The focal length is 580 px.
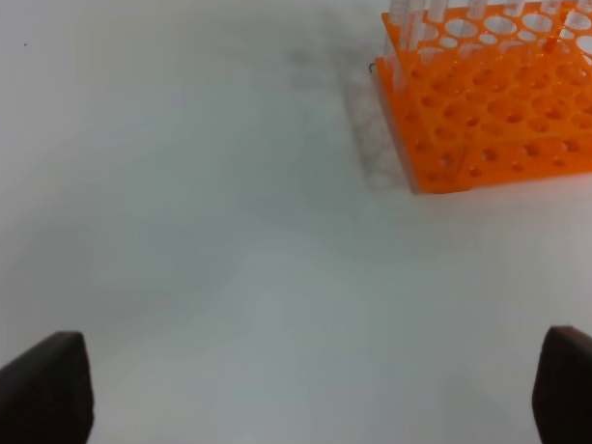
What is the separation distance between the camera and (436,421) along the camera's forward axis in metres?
0.351

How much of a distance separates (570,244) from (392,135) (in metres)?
0.165

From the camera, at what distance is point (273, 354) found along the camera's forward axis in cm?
37.2

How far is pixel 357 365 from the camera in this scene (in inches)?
14.59

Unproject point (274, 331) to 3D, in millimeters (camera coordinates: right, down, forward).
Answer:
(-14, 72, 383)

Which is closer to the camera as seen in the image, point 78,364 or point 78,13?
point 78,364

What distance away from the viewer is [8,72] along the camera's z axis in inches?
20.98

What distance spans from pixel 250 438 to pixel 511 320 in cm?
18.9

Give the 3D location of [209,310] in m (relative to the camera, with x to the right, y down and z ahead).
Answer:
(-0.058, 0.059, 0.391)

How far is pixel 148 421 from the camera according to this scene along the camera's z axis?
344 mm

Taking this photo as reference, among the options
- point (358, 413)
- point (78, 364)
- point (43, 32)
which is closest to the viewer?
point (78, 364)

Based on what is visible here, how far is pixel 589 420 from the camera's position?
4.07 inches

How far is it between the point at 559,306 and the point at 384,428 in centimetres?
15.3

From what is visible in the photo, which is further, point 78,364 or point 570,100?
point 570,100

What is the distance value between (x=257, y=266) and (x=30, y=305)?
0.494ft

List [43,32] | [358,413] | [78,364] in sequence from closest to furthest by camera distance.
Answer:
[78,364] → [358,413] → [43,32]

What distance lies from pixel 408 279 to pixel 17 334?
0.260m

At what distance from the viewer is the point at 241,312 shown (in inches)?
15.37

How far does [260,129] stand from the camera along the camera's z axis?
1.642 ft

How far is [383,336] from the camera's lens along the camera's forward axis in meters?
0.383

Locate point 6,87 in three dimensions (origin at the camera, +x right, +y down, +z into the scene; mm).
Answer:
(-254, -118, 521)

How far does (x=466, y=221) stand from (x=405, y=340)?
0.382 ft
